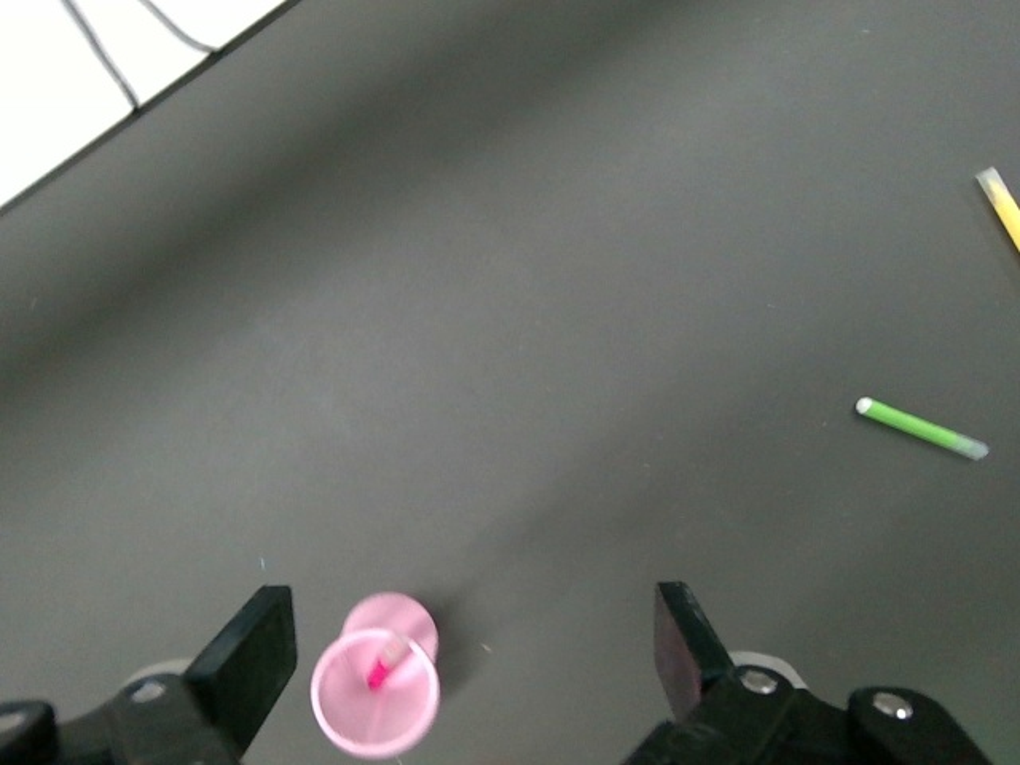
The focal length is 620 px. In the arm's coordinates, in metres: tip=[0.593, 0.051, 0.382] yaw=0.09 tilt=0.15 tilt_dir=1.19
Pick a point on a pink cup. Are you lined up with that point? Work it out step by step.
Pink cup: at (373, 724)
Spot straight below the gripper: (474, 480)
Offset right in the image ~ -0.079 m
Offset up in the image ~ -0.178 m
Image right, in the arm's axes = (cos(yaw), sin(yaw)) = (cos(0.09), sin(0.09)) = (0.996, 0.090)
Image up, in the arm's axes = (-sin(yaw), cos(yaw)) = (-0.090, 0.996)
Move = offset right * image right + offset up * image up = -0.079 * (0.996, 0.090) + (-0.178) * (-0.090, 0.996) = (-0.063, -0.184) m
New position = tip + move = (0.593, 0.051) + (-0.063, -0.184) = (0.530, -0.133) m
Length of the move = sqrt((-0.063)**2 + (-0.184)**2) = 0.194 m
Lined up (within 0.02 m)? 0.194 >= 0.02, so no
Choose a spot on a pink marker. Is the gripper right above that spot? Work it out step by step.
Pink marker: at (394, 652)
Spot straight below the gripper: (474, 480)
Offset right in the image ~ -0.062 m
Offset up in the image ~ -0.120 m
Image right, in the arm's axes = (cos(yaw), sin(yaw)) = (cos(0.09), sin(0.09)) = (0.996, 0.090)
Image up, in the arm's axes = (-sin(yaw), cos(yaw)) = (-0.090, 0.996)
Move = offset right * image right + offset up * image up = -0.062 * (0.996, 0.090) + (-0.120) * (-0.090, 0.996) = (-0.051, -0.125) m
New position = tip + move = (0.593, 0.051) + (-0.051, -0.125) = (0.542, -0.074) m
Length of the move = sqrt((-0.051)**2 + (-0.125)**2) = 0.135 m
Lined up (within 0.02 m)? 0.135 >= 0.02, so no
